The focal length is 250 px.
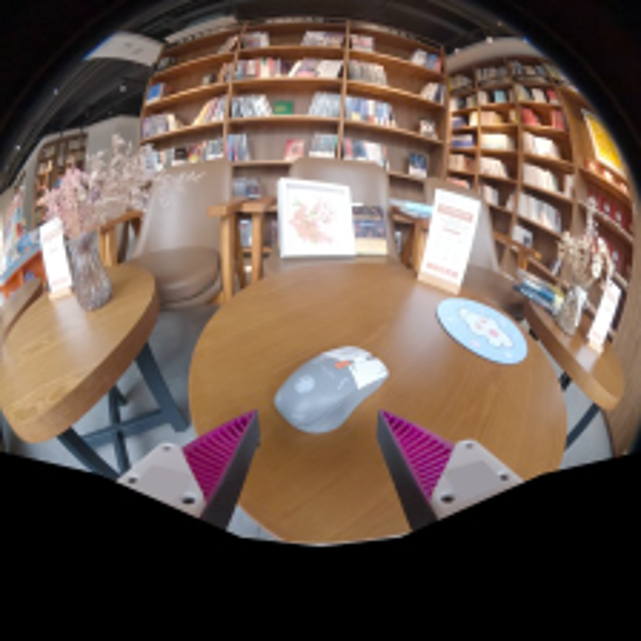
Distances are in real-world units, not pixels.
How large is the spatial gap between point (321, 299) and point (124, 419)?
34.02 inches

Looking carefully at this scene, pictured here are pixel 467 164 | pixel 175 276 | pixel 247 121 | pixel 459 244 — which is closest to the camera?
pixel 459 244

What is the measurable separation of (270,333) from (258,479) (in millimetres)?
202

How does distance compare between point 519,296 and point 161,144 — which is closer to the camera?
point 519,296

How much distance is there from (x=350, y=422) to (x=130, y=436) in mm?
808

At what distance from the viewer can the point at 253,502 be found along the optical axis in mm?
152

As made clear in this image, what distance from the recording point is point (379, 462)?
192 millimetres

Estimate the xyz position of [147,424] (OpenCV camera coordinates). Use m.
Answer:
(-0.535, 0.325, 0.578)

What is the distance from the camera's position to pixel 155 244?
0.925 metres

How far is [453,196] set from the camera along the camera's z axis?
1.383ft

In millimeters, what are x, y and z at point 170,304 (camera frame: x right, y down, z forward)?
(-462, -45, 670)

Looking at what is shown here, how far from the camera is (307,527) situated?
5.42 inches

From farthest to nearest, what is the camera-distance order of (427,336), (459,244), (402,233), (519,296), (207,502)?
(402,233)
(519,296)
(459,244)
(427,336)
(207,502)

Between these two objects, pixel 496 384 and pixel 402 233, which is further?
pixel 402 233

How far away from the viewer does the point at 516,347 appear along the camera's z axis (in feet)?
1.126

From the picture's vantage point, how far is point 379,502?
15.8 centimetres

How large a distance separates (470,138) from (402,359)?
11.503 ft

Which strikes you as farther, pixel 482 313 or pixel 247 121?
pixel 247 121

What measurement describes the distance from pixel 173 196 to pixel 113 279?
66.9 centimetres

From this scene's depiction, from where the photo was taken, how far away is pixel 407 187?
1.942 m

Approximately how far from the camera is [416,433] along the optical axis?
0.118 m

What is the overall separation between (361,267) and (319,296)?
0.186 metres

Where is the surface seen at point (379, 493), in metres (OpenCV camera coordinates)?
(0.048, 0.144, 0.165)
